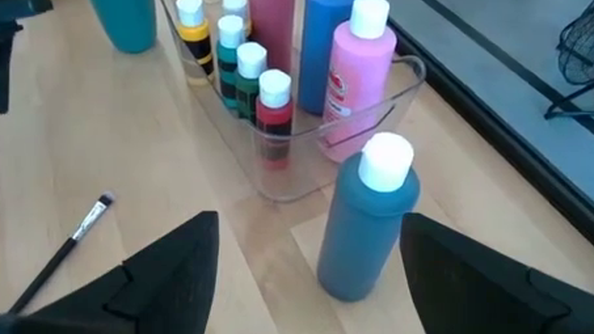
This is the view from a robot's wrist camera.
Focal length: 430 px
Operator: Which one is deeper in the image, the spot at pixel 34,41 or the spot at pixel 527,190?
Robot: That's the spot at pixel 34,41.
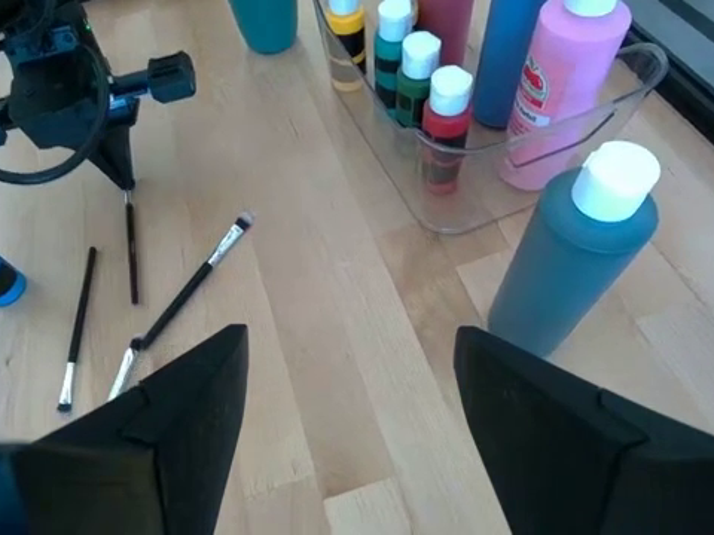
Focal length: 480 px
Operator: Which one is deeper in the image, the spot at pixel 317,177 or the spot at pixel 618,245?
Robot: That's the spot at pixel 317,177.
